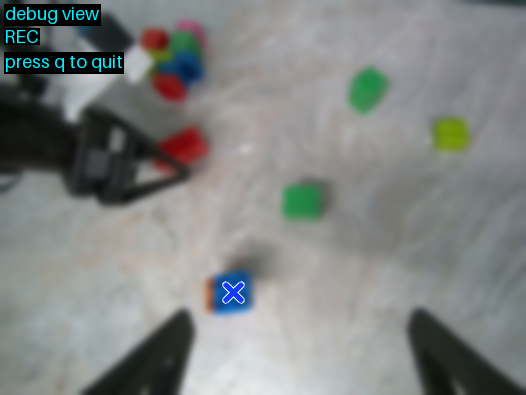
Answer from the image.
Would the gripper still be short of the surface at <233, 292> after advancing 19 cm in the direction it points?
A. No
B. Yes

A

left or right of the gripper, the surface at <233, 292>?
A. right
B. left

B

